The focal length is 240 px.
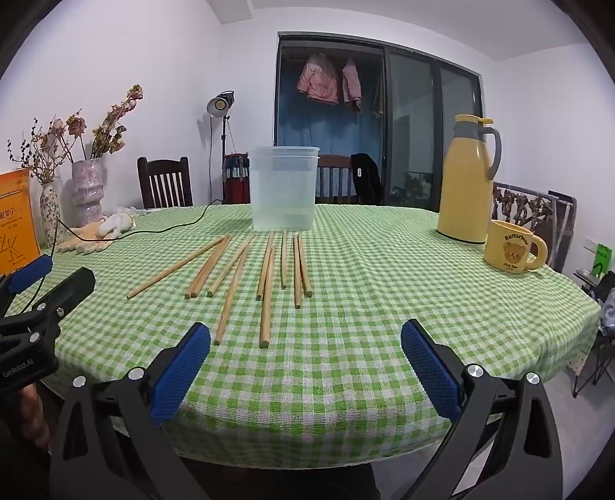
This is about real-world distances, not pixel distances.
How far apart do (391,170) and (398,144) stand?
326 mm

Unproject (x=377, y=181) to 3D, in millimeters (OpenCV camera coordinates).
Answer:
(418, -427, 1288)

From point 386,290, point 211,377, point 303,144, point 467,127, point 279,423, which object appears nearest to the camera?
point 279,423

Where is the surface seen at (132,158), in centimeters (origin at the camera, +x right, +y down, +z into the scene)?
(-87.8, -48.7, 88.8)

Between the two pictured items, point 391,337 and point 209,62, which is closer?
point 391,337

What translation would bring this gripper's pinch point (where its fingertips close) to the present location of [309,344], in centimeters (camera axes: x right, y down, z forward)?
(0.2, 3.6, 5.3)

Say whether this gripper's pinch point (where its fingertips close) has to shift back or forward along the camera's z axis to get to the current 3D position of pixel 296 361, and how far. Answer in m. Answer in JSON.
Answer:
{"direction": "forward", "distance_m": 0.033}

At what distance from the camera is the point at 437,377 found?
0.071 metres

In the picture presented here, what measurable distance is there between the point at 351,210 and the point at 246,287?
0.558 m

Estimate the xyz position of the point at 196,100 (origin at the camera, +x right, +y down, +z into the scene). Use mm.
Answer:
(-891, -1254, 1475)

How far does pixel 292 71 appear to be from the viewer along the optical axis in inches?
102.07

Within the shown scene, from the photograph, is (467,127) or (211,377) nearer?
(211,377)

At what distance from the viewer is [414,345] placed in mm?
97

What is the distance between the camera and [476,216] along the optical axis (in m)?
0.448

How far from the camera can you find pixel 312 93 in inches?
92.52

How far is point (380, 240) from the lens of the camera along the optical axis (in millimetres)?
440

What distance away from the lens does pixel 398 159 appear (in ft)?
7.200

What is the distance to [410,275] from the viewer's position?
30.4 centimetres

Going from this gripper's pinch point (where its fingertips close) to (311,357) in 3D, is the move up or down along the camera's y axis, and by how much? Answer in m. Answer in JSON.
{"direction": "down", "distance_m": 0.041}

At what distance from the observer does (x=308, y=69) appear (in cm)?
218.2

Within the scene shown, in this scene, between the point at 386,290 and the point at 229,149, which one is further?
the point at 229,149

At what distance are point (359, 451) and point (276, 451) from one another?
54mm

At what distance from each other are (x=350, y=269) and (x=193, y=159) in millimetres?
1785

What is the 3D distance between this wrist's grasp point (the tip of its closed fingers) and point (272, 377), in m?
0.056

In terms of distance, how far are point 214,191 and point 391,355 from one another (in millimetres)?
2074

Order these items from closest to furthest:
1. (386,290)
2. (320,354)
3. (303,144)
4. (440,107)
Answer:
(320,354) < (386,290) < (440,107) < (303,144)

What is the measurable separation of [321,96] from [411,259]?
9.250 ft
